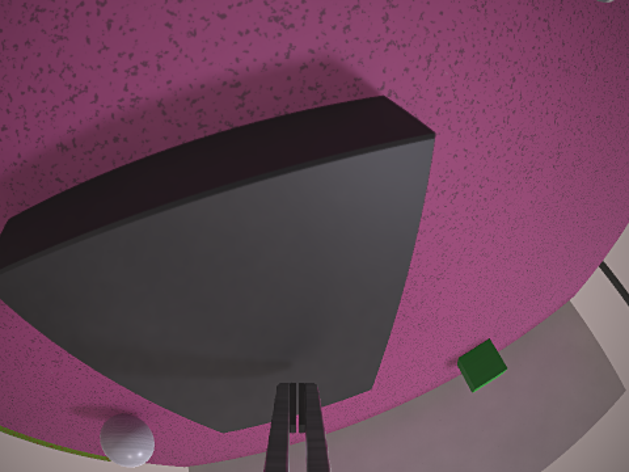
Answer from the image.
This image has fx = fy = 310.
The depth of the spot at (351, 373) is 150 millimeters.
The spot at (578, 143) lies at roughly 123 millimeters from the camera.
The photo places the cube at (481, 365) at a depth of 339 millimeters.
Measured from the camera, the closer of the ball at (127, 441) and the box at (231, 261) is the box.
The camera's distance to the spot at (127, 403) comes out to 162 millimeters.
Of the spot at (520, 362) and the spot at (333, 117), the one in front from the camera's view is the spot at (333, 117).
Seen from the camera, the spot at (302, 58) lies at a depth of 62 millimeters.
